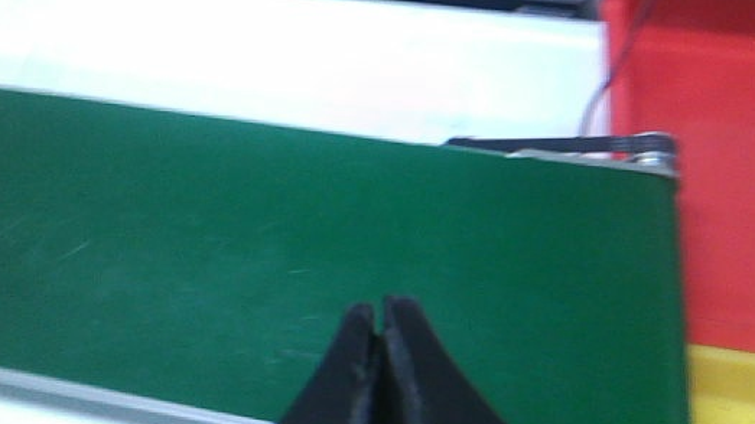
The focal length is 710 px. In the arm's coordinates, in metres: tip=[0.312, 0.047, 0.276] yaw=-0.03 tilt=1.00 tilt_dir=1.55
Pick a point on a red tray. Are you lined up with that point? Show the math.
Red tray: pixel (734, 64)
Spot straight below the gripper: below the picture
Offset right in the picture ≈ 0.225 m
Offset up in the picture ≈ 0.291 m
Picture right, in the arm's axes = (cos(yaw), sin(yaw)) = (cos(-0.03), sin(-0.03)) = (1.000, -0.030)
Picture up, in the arm's axes = (-sin(yaw), cos(yaw)) = (0.030, 1.000)
Move = offset right × picture right + offset up × picture up = 0.225 × (1.000, -0.030) + 0.291 × (0.030, 1.000) = (0.234, 0.284) m
New position = tip + move = (0.312, 0.047) + (0.234, 0.284) = (0.546, 0.331) m
Length of the move = √(0.234² + 0.284²) = 0.368 m
Lined up (within 0.02 m)? 0.368 ≥ 0.02, so no
